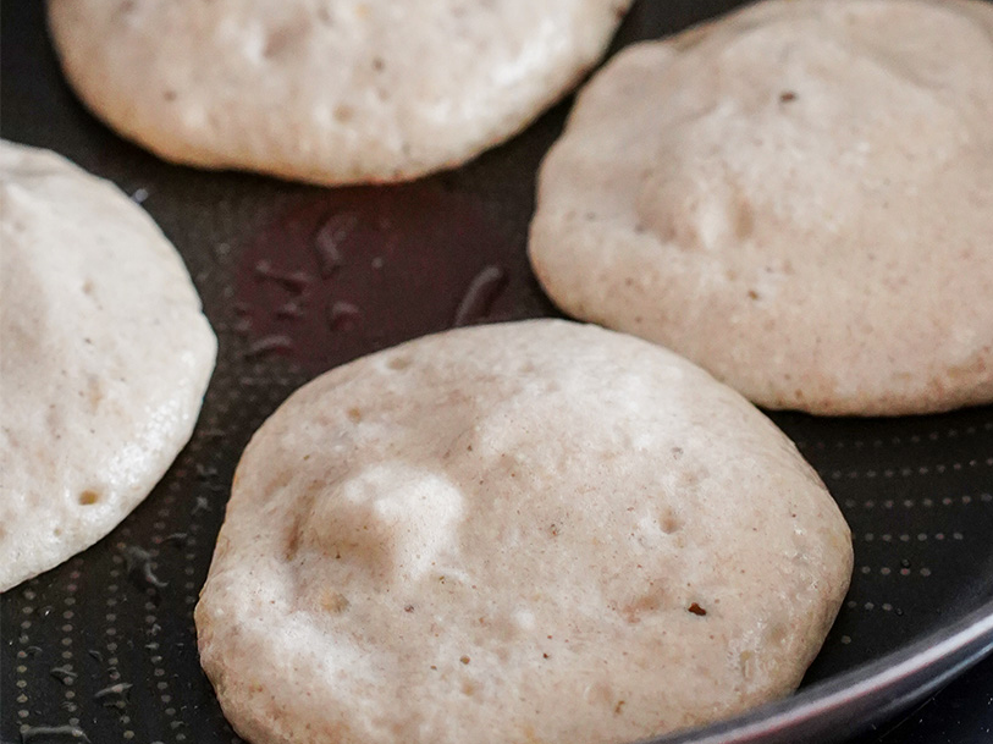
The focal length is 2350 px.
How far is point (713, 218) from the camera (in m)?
0.417
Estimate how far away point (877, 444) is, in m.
0.403
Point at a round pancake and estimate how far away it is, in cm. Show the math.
Location: (512, 557)
Opposite edges: (200, 600), (834, 513)
Span in the image = √((834 − 200)² + (600 − 513)²) = 640 px
Actual span ≈ 10.0 cm
Depth = focal length × actual span / span in the image = 2350 × 10.0 / 640 = 36.7 cm
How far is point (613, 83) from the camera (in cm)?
45.4
